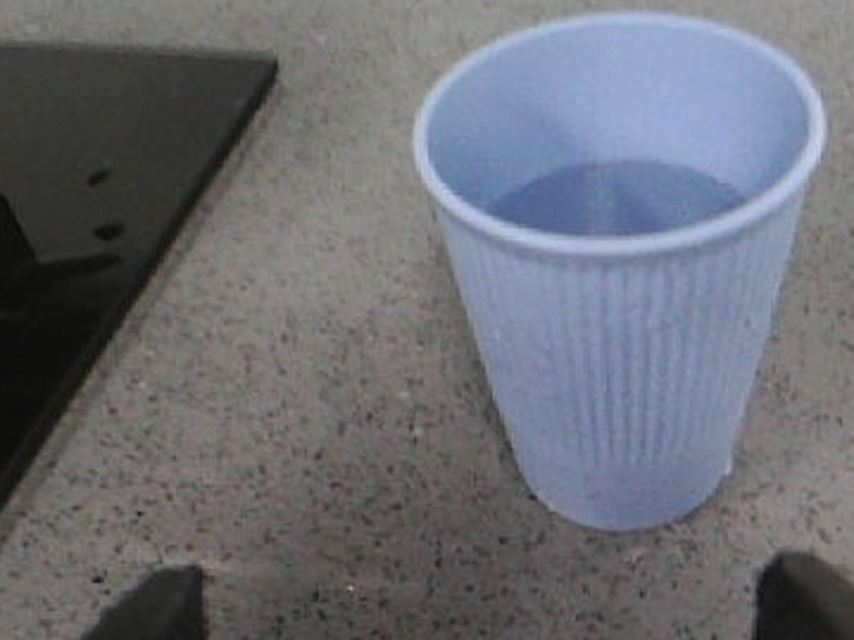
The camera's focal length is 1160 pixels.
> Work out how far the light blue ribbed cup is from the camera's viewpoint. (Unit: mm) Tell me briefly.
Somewhere near 219 millimeters.
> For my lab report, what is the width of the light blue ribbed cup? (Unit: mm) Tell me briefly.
Close to 72 millimeters.
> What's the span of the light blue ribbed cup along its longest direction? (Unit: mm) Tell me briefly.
Approximately 113 millimeters.
